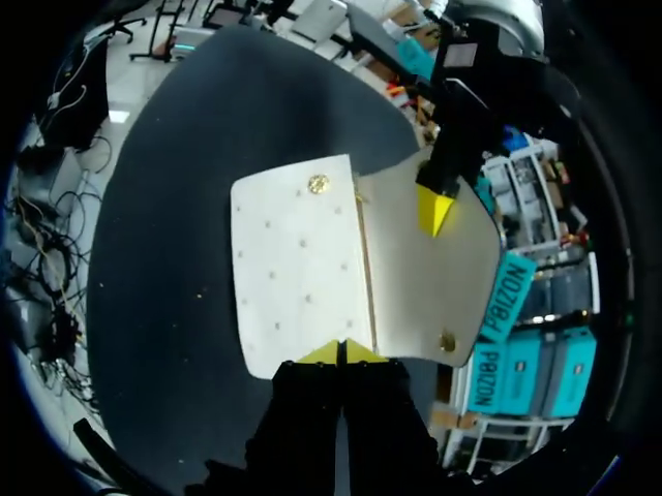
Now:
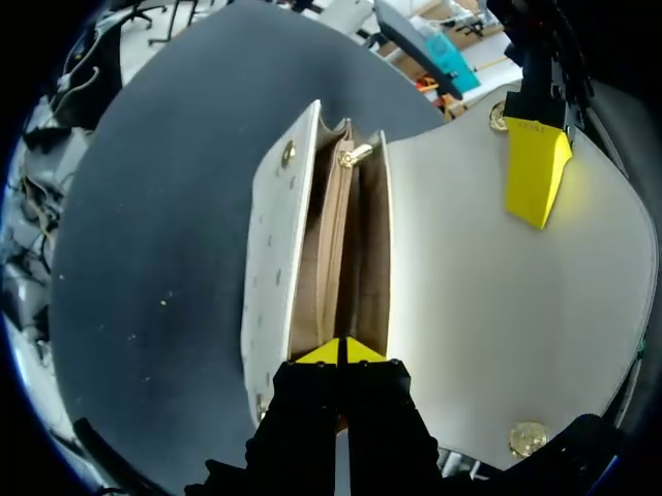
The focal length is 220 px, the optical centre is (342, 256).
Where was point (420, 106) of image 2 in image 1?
[389, 117]
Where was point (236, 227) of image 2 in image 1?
hidden
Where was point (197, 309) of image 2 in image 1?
[226, 298]
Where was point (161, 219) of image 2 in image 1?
[193, 233]
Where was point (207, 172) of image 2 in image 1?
[224, 194]
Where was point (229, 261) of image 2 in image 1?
hidden
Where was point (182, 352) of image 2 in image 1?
[216, 334]
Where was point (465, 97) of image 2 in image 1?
hidden
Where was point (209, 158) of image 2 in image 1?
[224, 184]
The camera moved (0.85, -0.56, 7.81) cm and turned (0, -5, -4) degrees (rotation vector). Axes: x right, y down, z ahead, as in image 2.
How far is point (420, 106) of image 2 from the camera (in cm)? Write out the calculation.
Match in image 1: (389, 117)
Lens distortion: too large to triangulate
Estimated depth: about 45.3 cm
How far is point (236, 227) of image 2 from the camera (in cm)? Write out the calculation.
Match in image 1: hidden, so can't triangulate
Estimated depth: about 18.0 cm
